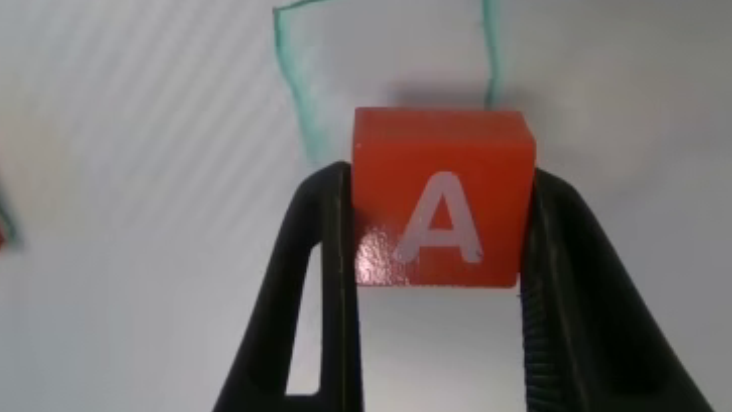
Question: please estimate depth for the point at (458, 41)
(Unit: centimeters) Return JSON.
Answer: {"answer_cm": 13}

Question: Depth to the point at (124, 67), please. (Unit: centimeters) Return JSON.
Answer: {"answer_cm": 13}

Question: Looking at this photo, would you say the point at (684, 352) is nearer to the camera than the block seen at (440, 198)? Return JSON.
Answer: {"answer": false}

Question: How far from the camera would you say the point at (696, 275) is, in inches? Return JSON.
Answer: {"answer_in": 6}

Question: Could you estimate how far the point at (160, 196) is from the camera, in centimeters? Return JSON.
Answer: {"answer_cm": 15}

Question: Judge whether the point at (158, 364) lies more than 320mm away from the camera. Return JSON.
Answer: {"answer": false}

